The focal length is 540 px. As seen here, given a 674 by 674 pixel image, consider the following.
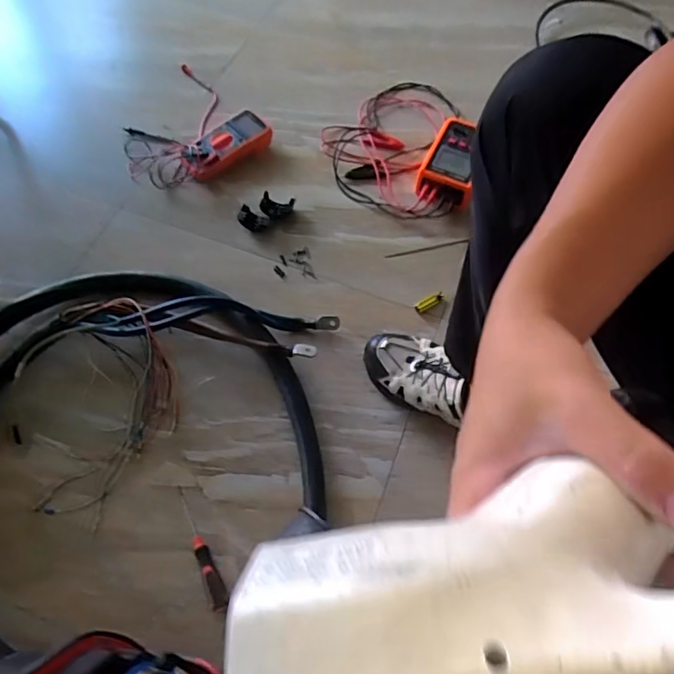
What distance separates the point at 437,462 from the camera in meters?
0.770

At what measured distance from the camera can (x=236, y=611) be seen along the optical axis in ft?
0.538

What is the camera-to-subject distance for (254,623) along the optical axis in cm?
15.9

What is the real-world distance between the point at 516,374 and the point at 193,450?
2.036ft

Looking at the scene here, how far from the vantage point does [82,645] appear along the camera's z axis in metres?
0.218

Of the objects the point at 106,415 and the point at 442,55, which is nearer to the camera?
the point at 106,415

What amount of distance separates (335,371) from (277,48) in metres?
0.749

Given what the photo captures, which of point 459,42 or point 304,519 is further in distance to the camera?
point 459,42

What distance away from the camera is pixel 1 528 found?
718mm

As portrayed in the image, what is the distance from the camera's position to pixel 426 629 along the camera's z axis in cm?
14.7

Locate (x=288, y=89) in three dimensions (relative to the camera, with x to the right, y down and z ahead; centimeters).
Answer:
(-11.0, -55.7, 120.8)

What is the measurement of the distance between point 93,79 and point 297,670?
1.438 metres

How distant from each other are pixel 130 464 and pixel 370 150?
2.408 ft

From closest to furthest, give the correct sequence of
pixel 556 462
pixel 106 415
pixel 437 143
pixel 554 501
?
1. pixel 554 501
2. pixel 556 462
3. pixel 106 415
4. pixel 437 143

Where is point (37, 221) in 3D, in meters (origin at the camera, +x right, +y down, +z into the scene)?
(-0.521, -0.201, 0.934)

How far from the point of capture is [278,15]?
1284mm

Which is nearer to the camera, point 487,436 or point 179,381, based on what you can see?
point 487,436

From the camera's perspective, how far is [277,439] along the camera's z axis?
778 mm

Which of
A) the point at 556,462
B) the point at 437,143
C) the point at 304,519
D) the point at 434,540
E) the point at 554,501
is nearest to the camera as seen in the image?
the point at 434,540

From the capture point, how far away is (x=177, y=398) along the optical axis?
79.9cm

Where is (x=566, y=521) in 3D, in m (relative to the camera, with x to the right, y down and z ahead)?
(0.081, 0.065, 0.188)

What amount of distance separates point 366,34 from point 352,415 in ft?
3.204

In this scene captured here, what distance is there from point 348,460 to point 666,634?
0.642m
